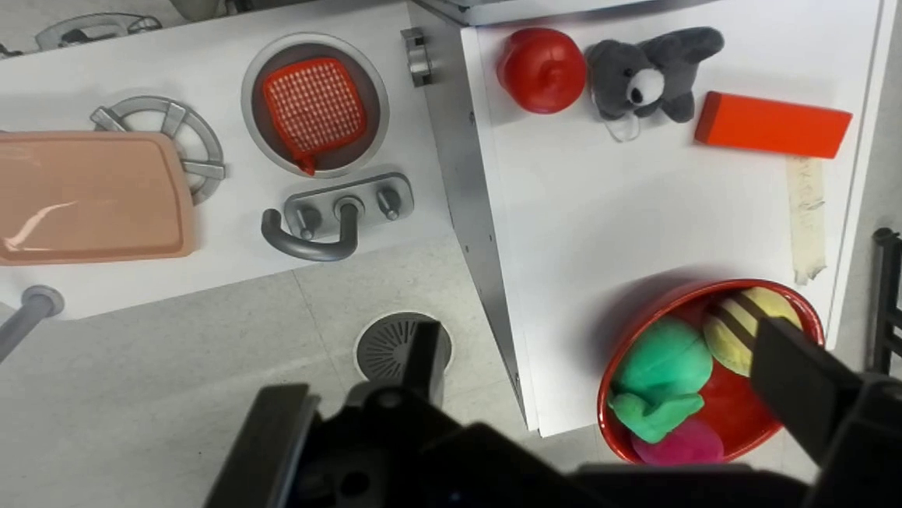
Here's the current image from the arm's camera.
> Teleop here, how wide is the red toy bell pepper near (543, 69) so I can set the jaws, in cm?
Close to 3.8 cm.
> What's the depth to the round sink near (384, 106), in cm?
It's roughly 67.1 cm from the lens.
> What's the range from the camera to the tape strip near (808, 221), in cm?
40.4 cm from the camera.
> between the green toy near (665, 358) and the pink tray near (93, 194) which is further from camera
The pink tray is the farther one.
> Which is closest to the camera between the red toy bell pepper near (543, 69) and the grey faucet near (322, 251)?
The red toy bell pepper is closer to the camera.
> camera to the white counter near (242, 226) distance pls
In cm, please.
69.4 cm from the camera.
